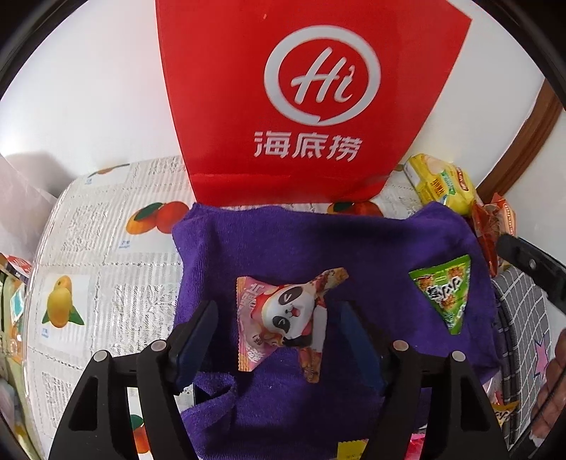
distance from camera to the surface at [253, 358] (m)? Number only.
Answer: 0.140
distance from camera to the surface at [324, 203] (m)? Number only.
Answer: 0.257
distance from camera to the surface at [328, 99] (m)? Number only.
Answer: 0.131
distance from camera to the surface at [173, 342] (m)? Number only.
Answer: 0.075
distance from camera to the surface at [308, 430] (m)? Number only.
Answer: 0.131
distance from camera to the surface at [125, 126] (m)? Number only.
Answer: 0.213
